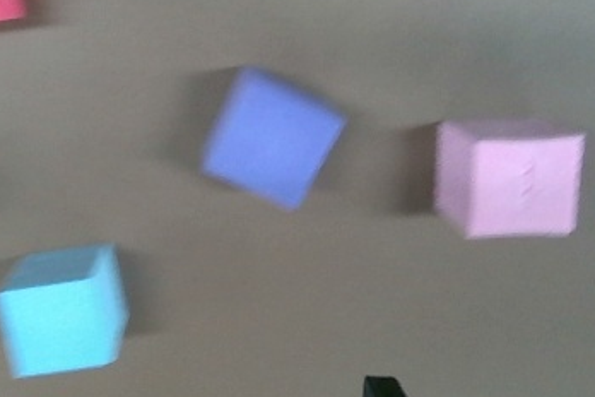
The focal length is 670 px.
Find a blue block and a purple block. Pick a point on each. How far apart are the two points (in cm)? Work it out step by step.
Blue block: pixel (274, 134), depth ~ 38.4 cm
Purple block: pixel (505, 171), depth ~ 38.9 cm
Gap across the image ~ 13.8 cm
Depth gap = 38.9 - 38.4 = 0.5 cm
Distance = sqrt(gap across the image**2 + depth gap**2) = sqrt(13.8**2 + 0.5**2) = 13.8 cm
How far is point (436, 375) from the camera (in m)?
0.49
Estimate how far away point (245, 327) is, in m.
0.48
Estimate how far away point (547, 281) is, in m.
0.47
